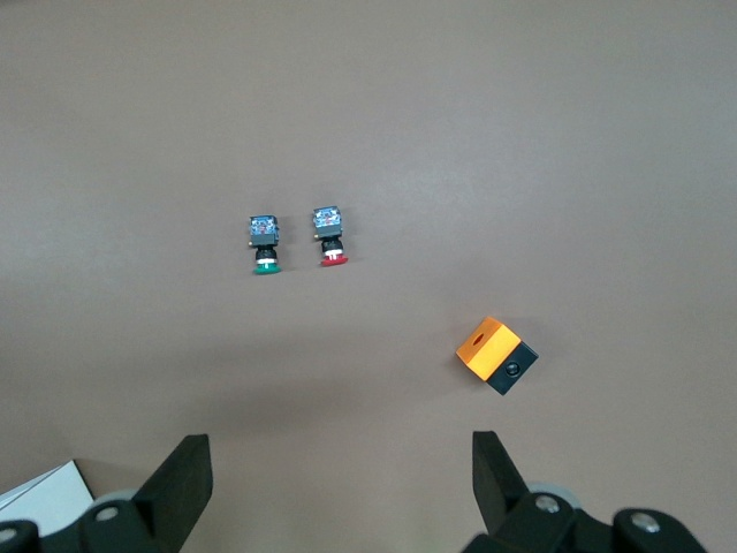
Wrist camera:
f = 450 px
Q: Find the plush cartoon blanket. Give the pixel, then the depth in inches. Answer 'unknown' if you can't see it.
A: unknown
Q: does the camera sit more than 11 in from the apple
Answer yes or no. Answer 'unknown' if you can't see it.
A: unknown
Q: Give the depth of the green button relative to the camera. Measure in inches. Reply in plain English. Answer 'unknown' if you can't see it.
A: In camera coordinates, the green button has a depth of 24.2 in.
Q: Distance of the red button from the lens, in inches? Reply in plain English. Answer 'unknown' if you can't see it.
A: The red button sits 24.4 in from the camera.
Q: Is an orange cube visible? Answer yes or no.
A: yes
